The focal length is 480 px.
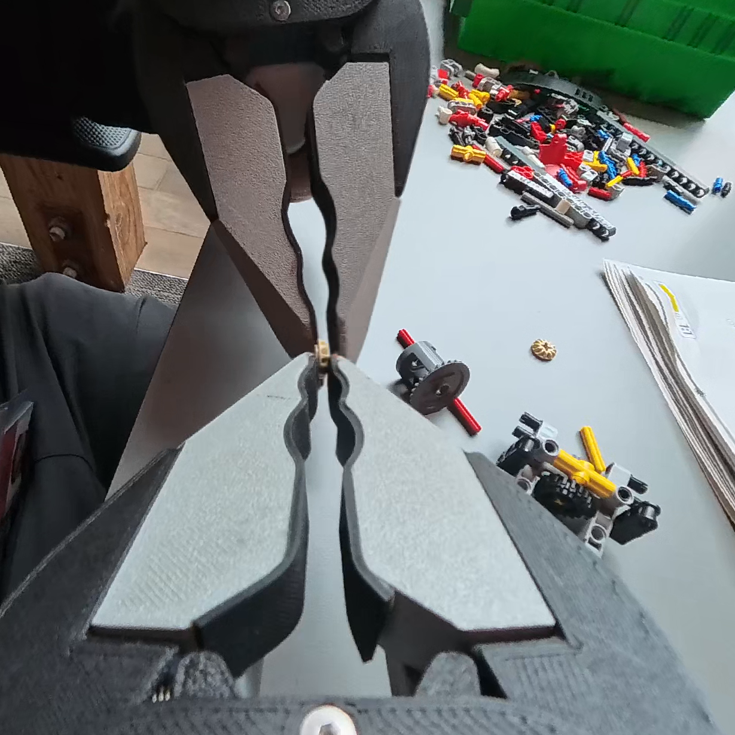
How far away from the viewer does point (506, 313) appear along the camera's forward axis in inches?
11.03

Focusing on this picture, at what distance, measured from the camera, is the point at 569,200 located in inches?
14.17

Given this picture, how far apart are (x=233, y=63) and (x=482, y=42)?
438mm

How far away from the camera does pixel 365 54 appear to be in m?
0.16

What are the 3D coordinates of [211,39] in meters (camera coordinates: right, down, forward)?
(-0.048, -0.099, 0.152)

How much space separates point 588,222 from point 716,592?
0.24 metres

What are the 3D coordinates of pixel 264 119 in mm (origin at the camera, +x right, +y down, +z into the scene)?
(-33, -76, 154)

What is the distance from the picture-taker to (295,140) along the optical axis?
18.7 centimetres

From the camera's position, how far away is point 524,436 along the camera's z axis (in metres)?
0.19

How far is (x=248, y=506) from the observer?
0.08m

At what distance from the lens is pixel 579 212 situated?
0.35 m

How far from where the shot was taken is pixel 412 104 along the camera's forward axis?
6.36 inches

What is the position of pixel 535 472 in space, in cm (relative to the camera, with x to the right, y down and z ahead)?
(6.7, 4.3, 19.8)

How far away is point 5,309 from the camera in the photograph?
32.6 cm
